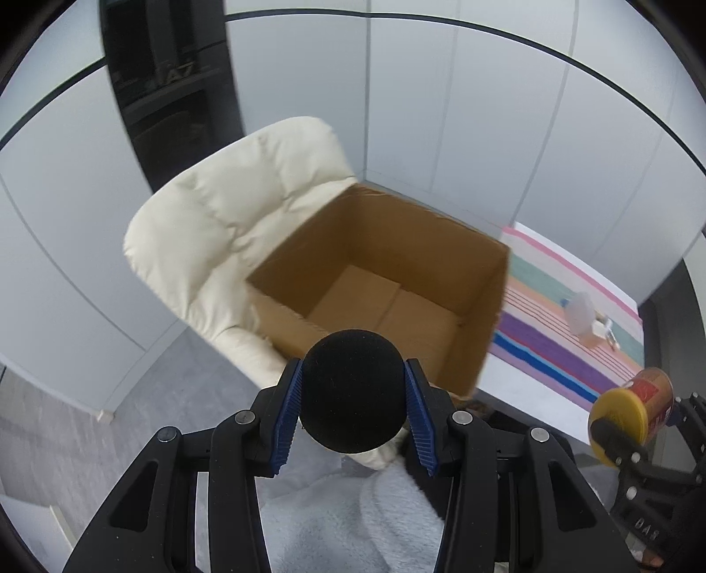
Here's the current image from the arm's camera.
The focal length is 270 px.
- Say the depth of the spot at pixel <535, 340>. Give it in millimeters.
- About 460 mm from the camera.
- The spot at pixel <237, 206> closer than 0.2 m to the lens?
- No
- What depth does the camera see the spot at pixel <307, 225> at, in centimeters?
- That's 38.4 cm.
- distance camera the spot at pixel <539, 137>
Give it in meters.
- The spot at pixel <539, 137> sits about 0.759 m away.
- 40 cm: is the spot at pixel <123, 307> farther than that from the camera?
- Yes
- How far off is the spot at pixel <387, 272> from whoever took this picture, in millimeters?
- The spot at pixel <387, 272> sits about 568 mm away.
